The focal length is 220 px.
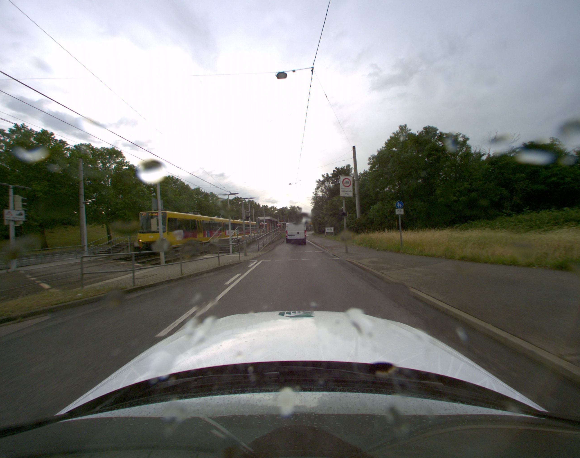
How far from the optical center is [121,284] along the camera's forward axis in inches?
229

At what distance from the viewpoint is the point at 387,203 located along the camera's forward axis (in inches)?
919

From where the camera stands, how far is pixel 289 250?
1606 centimetres

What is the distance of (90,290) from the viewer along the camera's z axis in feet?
17.7

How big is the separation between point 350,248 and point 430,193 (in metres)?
17.9

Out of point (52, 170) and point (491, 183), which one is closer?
point (491, 183)

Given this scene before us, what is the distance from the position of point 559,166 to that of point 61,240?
70259 mm

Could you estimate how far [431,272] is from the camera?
6249 millimetres

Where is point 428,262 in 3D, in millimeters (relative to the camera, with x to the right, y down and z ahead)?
(5159, 1222, 8022)

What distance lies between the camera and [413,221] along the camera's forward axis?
2332cm

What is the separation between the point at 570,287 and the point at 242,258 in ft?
35.2

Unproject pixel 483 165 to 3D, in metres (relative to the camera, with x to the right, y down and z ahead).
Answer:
(17.52, -5.70, 19.42)

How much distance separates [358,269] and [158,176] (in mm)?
9566

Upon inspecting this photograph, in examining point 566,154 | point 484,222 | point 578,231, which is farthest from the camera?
point 566,154

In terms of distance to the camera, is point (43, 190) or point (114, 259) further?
point (43, 190)

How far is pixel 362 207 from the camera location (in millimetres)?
29942

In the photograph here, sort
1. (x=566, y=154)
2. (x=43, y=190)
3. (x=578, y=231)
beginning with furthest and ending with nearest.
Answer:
(x=43, y=190) > (x=566, y=154) > (x=578, y=231)

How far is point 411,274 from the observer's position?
237 inches

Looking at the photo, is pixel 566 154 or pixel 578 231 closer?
pixel 578 231

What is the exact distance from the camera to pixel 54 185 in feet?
95.3

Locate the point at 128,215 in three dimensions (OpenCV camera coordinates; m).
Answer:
(-28.43, -2.32, 39.09)

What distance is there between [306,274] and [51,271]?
12126mm

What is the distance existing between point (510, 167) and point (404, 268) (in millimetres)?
21508
